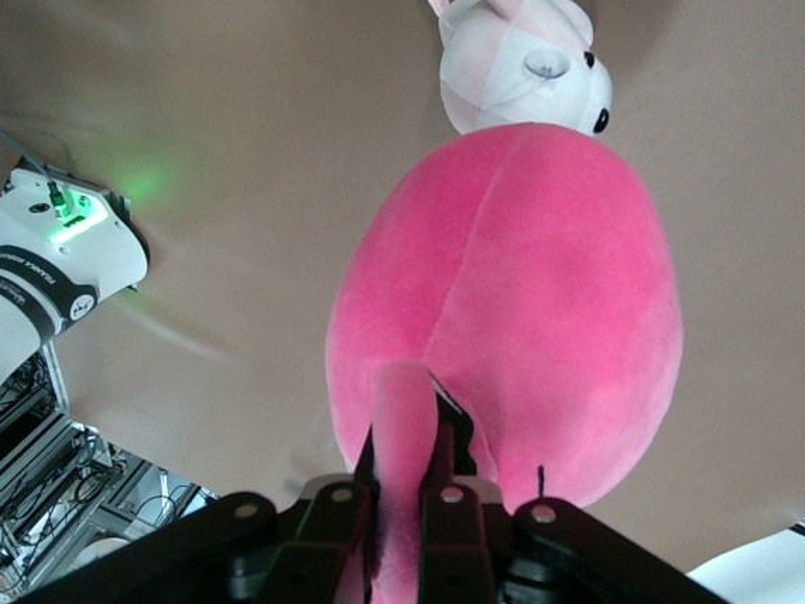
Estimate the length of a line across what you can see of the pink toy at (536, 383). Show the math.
True size ≈ 14.3 cm
Edge pixels: (331, 318), (658, 422)
Size in pixels = sqrt((658 - 331)^2 + (422 - 318)^2) = 343 px
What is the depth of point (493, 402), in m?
0.19
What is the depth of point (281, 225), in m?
0.66
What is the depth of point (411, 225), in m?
0.22
